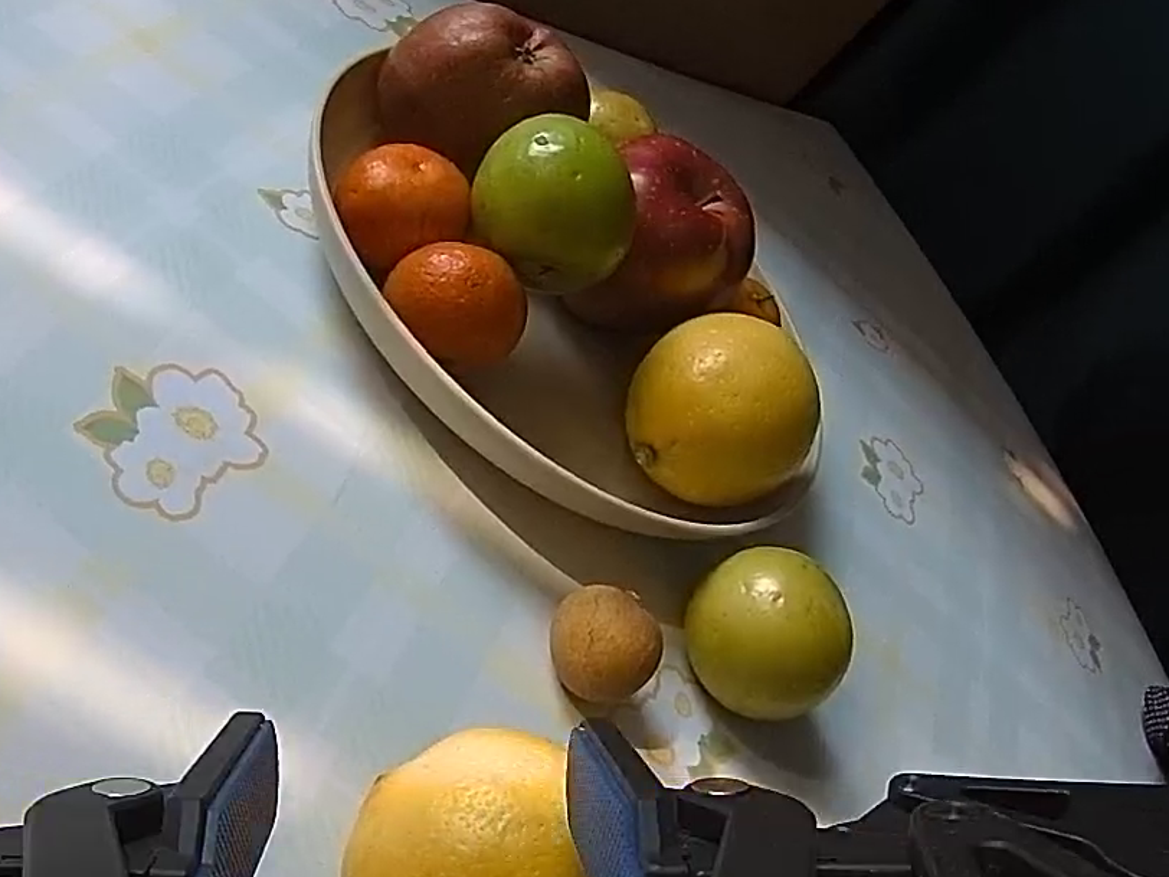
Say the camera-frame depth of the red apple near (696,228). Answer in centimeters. 29.5 centimeters or so.
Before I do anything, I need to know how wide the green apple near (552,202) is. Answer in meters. Roughly 0.045 meters.
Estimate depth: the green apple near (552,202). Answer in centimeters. It's 26.1 centimeters away.
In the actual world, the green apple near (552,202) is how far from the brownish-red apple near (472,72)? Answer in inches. Approximately 2.4 inches.
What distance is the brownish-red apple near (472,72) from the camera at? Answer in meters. I'd estimate 0.293 meters.
